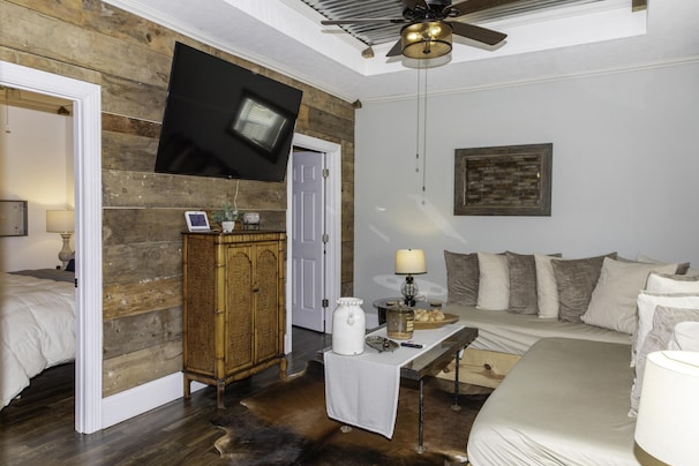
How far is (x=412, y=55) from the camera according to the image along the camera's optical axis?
3099 mm

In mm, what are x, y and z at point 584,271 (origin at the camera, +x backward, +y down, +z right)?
(-3967, 309, 1880)

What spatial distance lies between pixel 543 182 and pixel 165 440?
380 cm

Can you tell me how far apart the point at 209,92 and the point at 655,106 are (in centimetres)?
368

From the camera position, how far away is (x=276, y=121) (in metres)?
4.12

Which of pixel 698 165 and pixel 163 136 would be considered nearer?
pixel 163 136

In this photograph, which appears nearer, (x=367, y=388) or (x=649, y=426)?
(x=649, y=426)

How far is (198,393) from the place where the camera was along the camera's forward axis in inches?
140

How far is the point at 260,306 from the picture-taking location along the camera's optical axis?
12.0 ft

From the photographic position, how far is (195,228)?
3.49 meters

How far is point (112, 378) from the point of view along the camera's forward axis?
3042 mm

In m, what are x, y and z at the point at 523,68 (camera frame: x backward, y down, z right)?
(-4.35, -1.45, 1.53)

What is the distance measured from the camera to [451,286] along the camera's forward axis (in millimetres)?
4541

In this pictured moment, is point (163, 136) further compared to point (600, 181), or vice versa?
point (600, 181)

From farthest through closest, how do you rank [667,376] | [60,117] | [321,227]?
[60,117], [321,227], [667,376]

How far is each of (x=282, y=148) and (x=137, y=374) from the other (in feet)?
7.04

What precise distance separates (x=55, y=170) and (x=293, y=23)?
180 inches

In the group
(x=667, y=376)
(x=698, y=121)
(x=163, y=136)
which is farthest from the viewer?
(x=698, y=121)

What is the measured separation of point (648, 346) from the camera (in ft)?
6.78

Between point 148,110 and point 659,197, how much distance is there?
415cm

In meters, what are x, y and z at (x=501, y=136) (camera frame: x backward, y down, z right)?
(-4.85, -0.95, 1.49)

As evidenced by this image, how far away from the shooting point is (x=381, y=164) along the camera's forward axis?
217 inches

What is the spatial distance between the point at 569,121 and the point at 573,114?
7 cm
